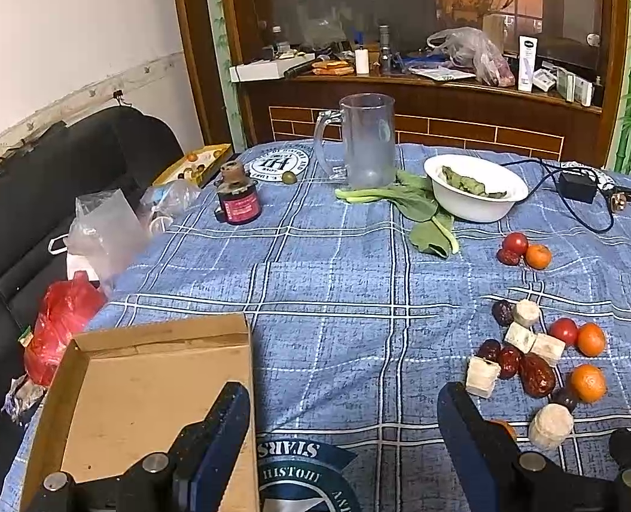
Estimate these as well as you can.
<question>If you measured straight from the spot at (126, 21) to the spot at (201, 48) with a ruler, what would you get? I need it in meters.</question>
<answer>0.401 m.</answer>
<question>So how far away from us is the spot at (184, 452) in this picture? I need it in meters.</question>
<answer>0.080 m.</answer>
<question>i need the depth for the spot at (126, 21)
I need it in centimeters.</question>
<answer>120.3 cm.</answer>
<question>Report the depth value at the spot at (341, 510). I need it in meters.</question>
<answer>0.215 m.</answer>
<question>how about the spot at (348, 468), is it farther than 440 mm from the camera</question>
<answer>No.</answer>
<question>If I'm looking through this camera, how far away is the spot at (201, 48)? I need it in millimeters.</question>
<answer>1308 mm.</answer>
